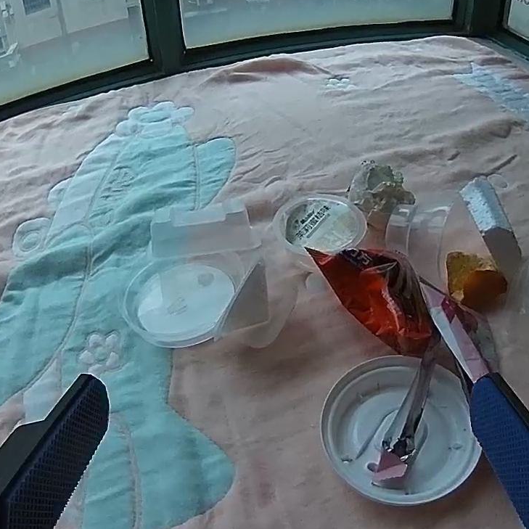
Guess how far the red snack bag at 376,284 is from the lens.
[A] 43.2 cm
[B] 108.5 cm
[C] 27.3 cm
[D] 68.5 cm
C
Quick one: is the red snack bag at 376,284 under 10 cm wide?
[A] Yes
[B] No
A
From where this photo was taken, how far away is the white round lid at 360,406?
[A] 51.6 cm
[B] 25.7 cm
B
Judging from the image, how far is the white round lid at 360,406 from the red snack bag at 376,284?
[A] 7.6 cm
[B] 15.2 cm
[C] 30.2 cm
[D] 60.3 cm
A
